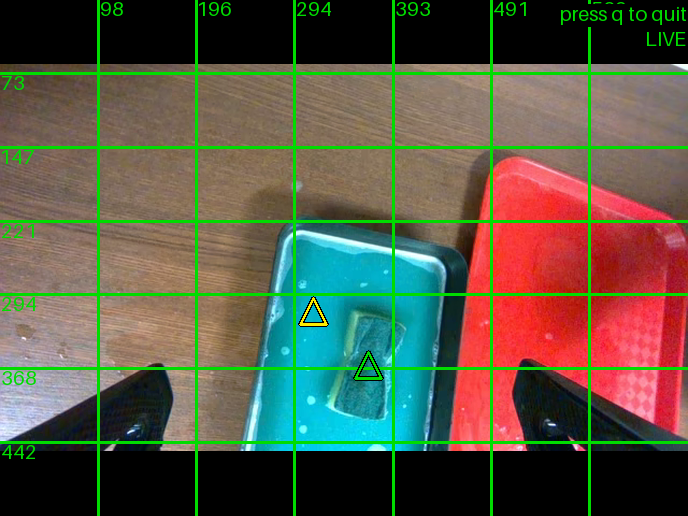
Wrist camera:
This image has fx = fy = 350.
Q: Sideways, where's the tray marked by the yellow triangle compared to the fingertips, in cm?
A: left: 3.1 cm
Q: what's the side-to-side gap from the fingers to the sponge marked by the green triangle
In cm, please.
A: right: 2.2 cm
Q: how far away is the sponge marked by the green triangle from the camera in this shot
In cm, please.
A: 33.0 cm
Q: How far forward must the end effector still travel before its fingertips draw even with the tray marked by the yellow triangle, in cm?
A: 21.0 cm
